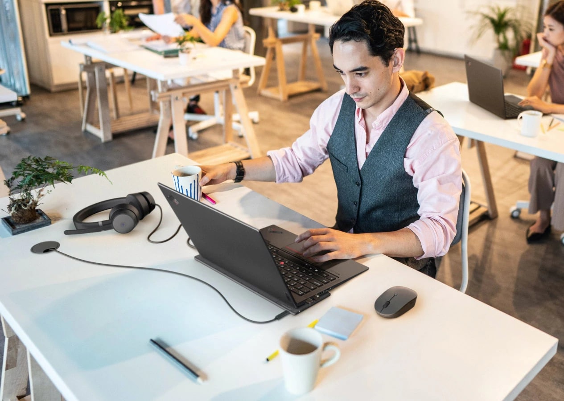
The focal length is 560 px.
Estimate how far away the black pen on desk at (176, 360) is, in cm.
103.0
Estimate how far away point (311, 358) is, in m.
0.941
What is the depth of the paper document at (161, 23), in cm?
366.0
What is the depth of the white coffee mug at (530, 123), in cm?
229.7
